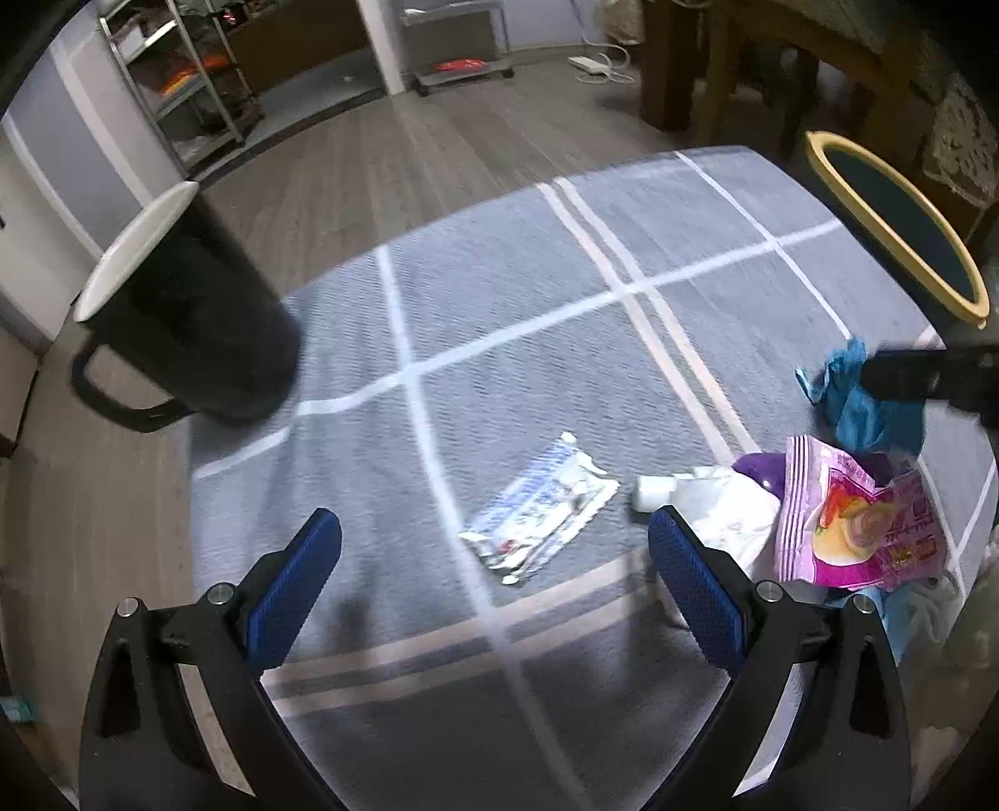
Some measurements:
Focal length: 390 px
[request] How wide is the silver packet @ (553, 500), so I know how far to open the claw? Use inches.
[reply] 1.3 inches wide.
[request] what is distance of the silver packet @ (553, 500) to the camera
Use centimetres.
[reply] 14.4 centimetres.
